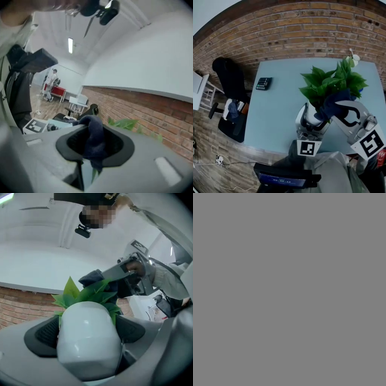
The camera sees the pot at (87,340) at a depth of 48 millimeters.
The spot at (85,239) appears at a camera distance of 1331 millimeters.
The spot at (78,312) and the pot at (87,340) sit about 40 millimeters from each other.
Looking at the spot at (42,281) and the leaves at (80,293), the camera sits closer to the leaves at (80,293).
